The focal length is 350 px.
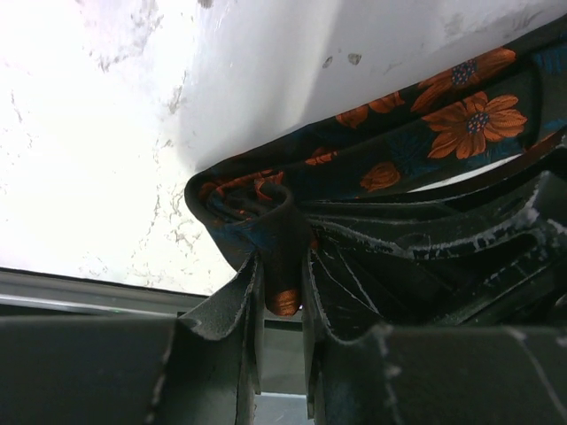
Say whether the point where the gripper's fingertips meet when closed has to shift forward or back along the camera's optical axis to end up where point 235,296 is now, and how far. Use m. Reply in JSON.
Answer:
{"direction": "back", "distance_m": 0.056}

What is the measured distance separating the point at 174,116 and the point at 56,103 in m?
0.051

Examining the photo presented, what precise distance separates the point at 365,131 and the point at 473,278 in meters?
0.090

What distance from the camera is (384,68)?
151 mm

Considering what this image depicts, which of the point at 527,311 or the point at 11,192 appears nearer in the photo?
the point at 527,311

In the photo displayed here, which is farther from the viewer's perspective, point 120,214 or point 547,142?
point 120,214

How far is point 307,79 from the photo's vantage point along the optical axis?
15.3 centimetres

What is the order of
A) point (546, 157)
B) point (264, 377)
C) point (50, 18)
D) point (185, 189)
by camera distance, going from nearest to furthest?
point (546, 157) → point (50, 18) → point (185, 189) → point (264, 377)

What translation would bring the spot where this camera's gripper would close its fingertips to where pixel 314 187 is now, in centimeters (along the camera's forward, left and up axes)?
(2.4, -1.5, 3.2)

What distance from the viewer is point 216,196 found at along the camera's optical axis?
0.551 feet

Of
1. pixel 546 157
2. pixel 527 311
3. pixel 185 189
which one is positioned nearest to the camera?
pixel 527 311

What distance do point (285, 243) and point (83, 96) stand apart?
0.112m

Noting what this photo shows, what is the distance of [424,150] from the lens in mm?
163

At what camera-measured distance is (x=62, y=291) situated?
24.2 centimetres

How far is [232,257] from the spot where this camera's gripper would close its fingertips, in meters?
0.025

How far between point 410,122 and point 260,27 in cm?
7.7

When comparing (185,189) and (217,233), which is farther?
(185,189)

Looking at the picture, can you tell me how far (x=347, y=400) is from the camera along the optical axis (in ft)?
0.167

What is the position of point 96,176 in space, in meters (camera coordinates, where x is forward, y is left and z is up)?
(0.181, 0.101, 0.019)

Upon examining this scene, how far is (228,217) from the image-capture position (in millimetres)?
153

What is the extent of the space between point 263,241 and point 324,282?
0.032 meters

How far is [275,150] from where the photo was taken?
171 mm

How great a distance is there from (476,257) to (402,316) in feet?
0.152

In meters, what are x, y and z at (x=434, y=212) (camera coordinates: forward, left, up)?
(0.123, -0.052, 0.001)

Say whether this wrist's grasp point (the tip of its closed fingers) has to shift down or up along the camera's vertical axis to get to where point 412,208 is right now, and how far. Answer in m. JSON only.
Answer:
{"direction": "up", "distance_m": 0.021}

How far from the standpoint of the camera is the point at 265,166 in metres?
0.175

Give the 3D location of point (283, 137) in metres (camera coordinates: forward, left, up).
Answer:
(0.169, 0.002, 0.037)
